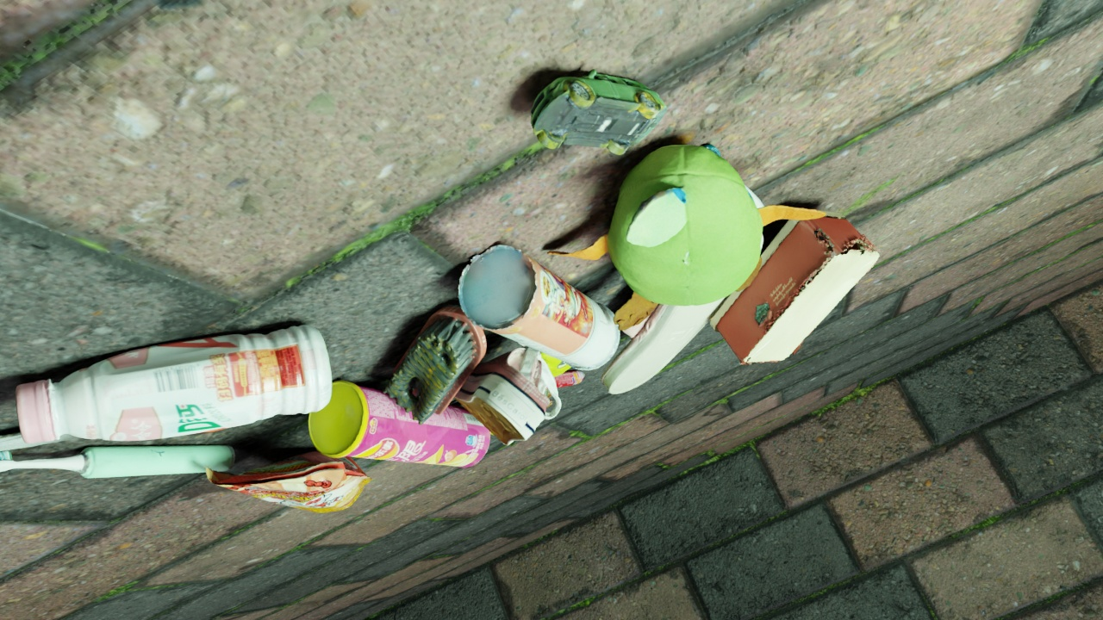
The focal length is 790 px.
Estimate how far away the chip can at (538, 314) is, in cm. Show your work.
Edges: (466, 265), (608, 361)
True size across the line of sight ≈ 15.3 cm
Size in the image = √((608 − 466)² + (361 − 265)²) = 171 px
Distance = focal length × true size ÷ size in the image = 790 × 15.3 ÷ 171 = 70.7 cm
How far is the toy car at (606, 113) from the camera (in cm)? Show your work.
Edges: (532, 106), (661, 117)
True size across the line of sight ≈ 7.8 cm
Size in the image = √((661 − 532)² + (117 − 106)²) = 129 px
Distance = focal length × true size ÷ size in the image = 790 × 7.8 ÷ 129 = 47.8 cm
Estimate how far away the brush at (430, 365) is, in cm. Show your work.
Edges: (469, 319), (404, 408)
True size across the line of sight ≈ 10.1 cm
Size in the image = √((469 − 404)² + (408 − 319)²) = 110 px
Distance = focal length × true size ÷ size in the image = 790 × 10.1 ÷ 110 = 72.5 cm
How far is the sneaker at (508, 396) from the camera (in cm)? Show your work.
Edges: (470, 413), (542, 354)
True size across the line of sight ≈ 9.2 cm
Size in the image = √((542 − 470)² + (413 − 354)²) = 93 px
Distance = focal length × true size ÷ size in the image = 790 × 9.2 ÷ 93 = 78.2 cm
